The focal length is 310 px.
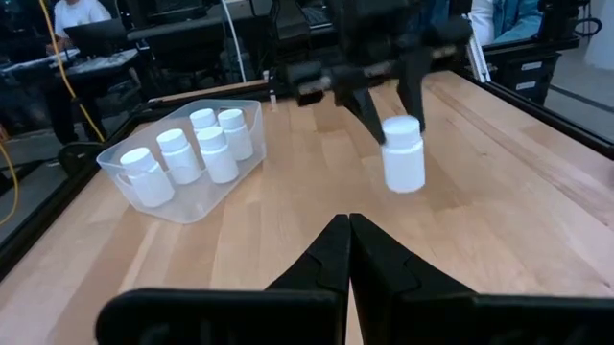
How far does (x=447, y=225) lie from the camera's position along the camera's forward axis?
0.315m

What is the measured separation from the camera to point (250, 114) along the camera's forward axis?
0.464 metres

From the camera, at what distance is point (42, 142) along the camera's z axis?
315.5cm

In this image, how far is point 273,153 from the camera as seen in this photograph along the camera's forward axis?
491 millimetres

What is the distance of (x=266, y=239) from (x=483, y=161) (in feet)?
0.949

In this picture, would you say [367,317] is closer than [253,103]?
Yes

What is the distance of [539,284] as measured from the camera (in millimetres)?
249

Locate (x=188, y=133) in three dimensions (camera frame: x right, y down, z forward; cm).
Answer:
(-19.4, -6.7, 49.5)

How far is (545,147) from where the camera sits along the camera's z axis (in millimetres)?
402

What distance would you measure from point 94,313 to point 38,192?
2730 mm

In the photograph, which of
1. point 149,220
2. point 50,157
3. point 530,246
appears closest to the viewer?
point 530,246

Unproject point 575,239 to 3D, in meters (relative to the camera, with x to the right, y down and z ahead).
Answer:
(0.242, 0.058, 0.280)

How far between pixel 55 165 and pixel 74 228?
2967 millimetres

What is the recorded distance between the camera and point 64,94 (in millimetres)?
1957

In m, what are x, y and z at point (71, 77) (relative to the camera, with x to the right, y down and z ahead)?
(-1.392, -0.576, 1.791)

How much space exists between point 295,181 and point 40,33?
3.289m

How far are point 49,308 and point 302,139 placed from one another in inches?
14.84

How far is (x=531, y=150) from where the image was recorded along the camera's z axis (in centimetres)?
40.0

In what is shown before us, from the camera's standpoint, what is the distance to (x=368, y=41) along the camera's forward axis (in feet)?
1.009

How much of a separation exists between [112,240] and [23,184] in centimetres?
291.5

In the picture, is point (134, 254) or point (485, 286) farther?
point (134, 254)

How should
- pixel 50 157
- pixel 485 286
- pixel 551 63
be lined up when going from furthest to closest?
pixel 50 157 → pixel 551 63 → pixel 485 286
